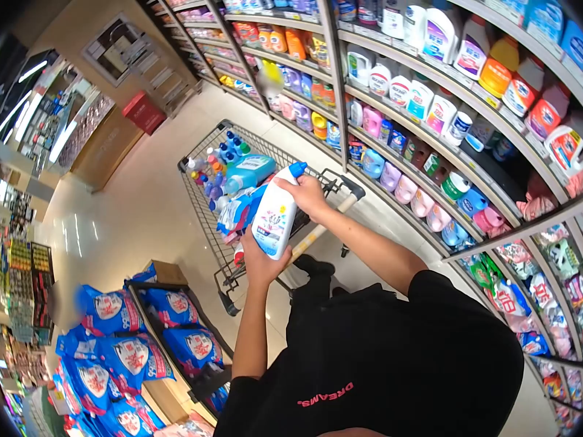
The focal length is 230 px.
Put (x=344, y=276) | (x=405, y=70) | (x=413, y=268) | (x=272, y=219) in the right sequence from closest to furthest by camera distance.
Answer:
(x=413, y=268)
(x=272, y=219)
(x=405, y=70)
(x=344, y=276)

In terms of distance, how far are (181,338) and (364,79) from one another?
5.765 ft

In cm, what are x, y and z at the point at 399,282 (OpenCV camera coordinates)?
(20.7, 12.2, 38.2)

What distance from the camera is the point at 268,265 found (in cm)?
53.3

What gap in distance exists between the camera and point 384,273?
1.338 ft

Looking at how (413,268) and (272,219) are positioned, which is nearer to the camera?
(413,268)

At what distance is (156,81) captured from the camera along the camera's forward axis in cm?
198.9

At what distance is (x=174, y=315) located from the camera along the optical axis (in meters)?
1.26

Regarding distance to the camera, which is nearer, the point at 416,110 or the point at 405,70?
the point at 405,70

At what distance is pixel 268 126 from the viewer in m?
2.09

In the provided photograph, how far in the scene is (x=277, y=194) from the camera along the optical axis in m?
0.51

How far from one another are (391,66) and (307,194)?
68.6 cm

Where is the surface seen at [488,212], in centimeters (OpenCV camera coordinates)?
(91.2, -3.5, 74.4)

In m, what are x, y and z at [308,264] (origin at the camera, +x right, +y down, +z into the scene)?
(0.110, 0.298, 1.437)

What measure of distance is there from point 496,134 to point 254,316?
1.05 meters

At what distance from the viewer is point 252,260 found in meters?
0.54

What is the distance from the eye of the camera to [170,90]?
219.3cm

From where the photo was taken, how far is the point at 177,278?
5.189ft

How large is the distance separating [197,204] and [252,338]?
2.211 feet

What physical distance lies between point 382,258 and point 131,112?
3152mm

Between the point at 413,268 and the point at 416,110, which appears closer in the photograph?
the point at 413,268

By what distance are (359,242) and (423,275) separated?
0.469 feet

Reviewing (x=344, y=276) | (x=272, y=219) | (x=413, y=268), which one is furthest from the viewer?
(x=344, y=276)
